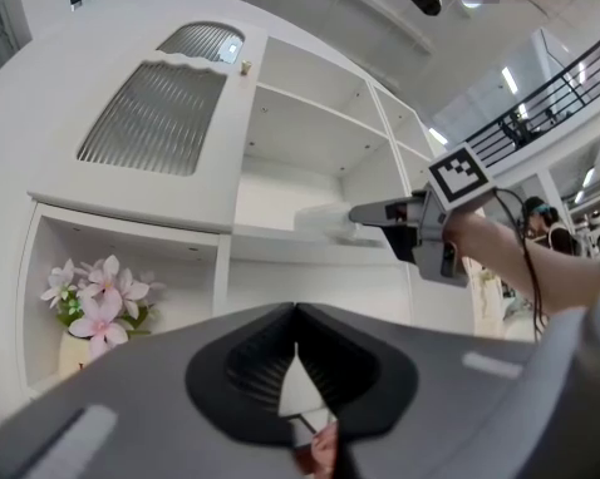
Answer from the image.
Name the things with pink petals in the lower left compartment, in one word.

Flowers

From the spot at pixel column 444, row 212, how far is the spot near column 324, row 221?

168 millimetres.

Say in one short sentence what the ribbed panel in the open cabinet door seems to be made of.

It seems to be made of ribbed glass.

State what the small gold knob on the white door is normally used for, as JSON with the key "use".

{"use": "pulling the door open or closed"}

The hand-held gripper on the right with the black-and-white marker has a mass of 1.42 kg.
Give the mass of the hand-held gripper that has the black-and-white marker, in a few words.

1.42 kg

